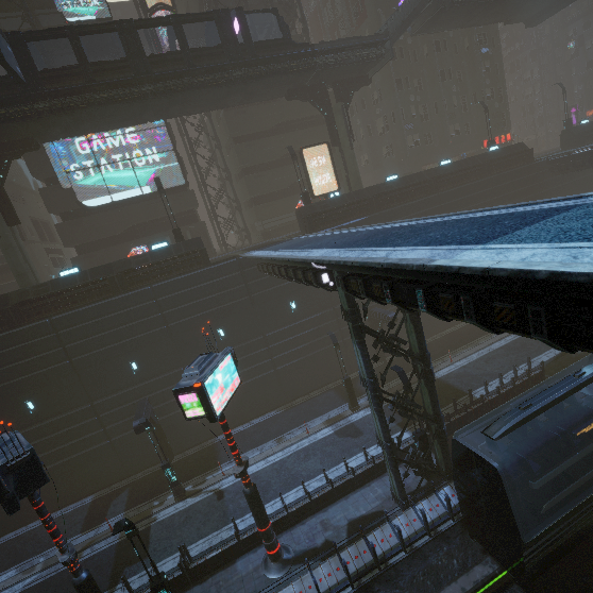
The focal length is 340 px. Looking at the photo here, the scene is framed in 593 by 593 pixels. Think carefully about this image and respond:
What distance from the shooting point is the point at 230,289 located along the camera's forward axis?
2415cm

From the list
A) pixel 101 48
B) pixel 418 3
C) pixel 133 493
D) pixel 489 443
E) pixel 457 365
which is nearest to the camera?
pixel 489 443

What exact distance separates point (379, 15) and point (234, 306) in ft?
113

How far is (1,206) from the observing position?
883 inches

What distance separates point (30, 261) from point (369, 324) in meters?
25.3

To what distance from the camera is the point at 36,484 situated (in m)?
10.2

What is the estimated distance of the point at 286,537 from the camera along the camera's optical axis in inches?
604

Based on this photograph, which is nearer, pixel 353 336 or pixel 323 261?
pixel 323 261

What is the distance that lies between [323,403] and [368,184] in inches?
1299

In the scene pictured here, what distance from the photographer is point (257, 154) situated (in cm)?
3406

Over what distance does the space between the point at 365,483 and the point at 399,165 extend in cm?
3495

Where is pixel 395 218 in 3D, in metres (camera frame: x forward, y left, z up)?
(27.94, -8.20, 6.41)

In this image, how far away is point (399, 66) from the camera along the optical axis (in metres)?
36.9

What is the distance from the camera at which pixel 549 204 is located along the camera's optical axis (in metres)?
7.51

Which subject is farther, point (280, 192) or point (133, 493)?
point (280, 192)

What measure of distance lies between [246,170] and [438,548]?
1320 inches

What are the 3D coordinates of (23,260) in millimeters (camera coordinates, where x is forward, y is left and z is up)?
(23199, 18252, 2369)

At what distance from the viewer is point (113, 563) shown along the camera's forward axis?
16.8m

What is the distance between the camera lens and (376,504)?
15.6 metres

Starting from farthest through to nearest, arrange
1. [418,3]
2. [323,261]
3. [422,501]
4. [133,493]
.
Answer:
[418,3] > [133,493] > [422,501] > [323,261]

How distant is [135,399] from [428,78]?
44.4 m

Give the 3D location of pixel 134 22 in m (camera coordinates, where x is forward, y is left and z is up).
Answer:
(20.98, 9.76, 16.49)
